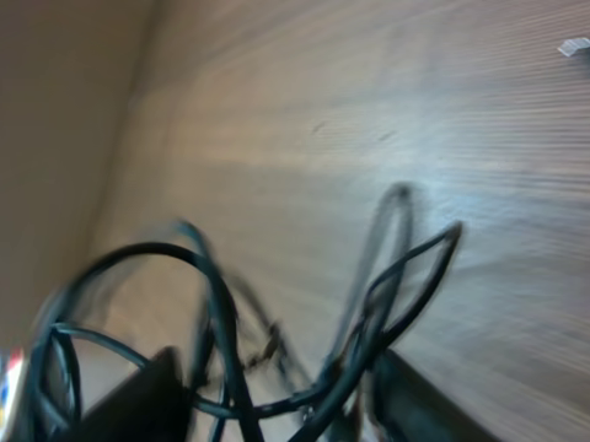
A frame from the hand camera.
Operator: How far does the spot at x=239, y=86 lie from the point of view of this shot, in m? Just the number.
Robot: 0.409
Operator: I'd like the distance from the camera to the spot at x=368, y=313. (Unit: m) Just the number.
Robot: 0.230
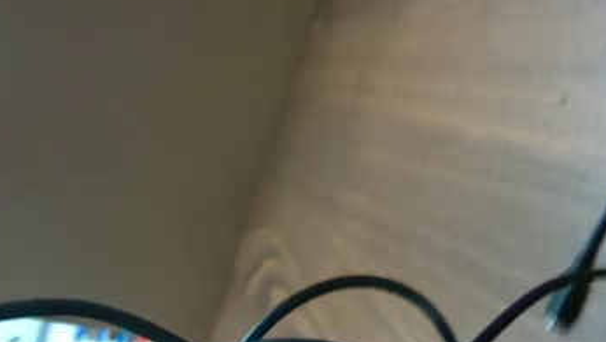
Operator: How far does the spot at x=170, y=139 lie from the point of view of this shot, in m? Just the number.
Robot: 0.815
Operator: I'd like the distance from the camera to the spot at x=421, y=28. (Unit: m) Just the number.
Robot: 0.500
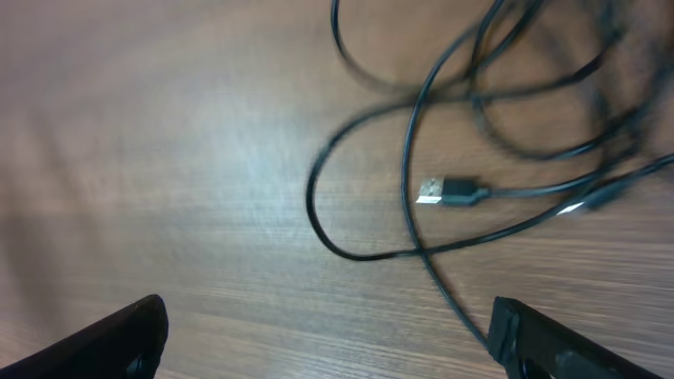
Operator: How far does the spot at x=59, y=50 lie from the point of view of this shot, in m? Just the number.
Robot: 0.367
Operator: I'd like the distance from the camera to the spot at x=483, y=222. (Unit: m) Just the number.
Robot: 0.172
